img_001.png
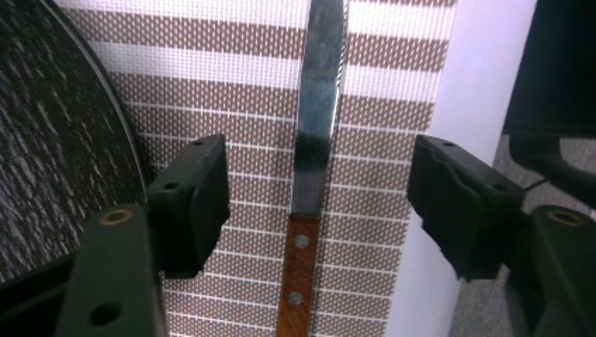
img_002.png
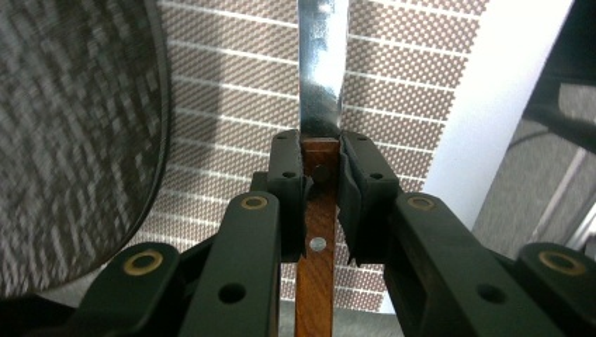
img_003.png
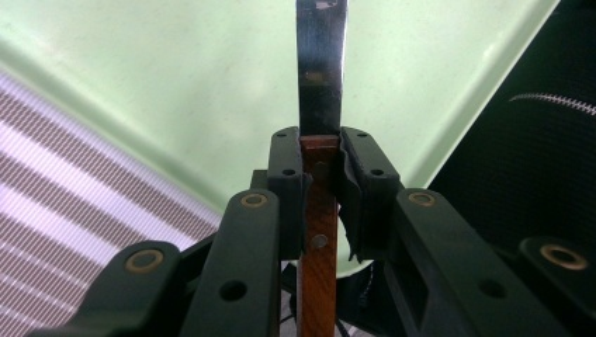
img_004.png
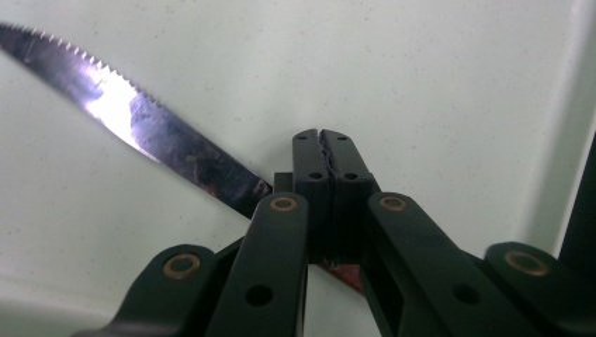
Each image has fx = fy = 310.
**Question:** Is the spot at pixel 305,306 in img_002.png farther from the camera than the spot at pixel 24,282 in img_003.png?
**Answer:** no

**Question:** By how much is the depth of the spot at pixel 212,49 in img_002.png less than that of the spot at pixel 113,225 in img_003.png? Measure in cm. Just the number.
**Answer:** 3.5

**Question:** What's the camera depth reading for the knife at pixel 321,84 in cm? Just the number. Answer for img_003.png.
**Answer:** 9.6

